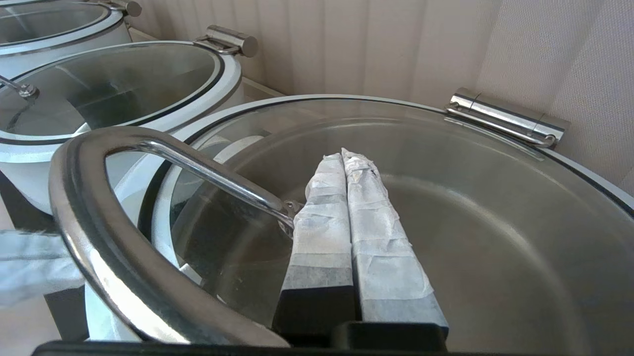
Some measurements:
Input: Depth of the spot at x=150, y=80 from the viewer? No need to be exact.
Output: Depth: 0.52 m.
Input: Measure how much further back the spot at x=50, y=96 is relative to the spot at x=443, y=234. No need to be exact.
Output: 0.14 m farther.
Input: How distant is the spot at x=50, y=96 from the spot at x=621, y=135? No need to be exact.
Output: Roughly 0.66 m.
Input: Depth estimate for the spot at x=373, y=137, please. No need to be exact.
Output: Depth: 0.33 m.
Input: please estimate depth for the spot at x=155, y=120
No need to be exact.
Output: Around 0.34 m.
Input: Is distance camera to the spot at x=517, y=19 smaller than 0.4 m? True or false?
Output: True
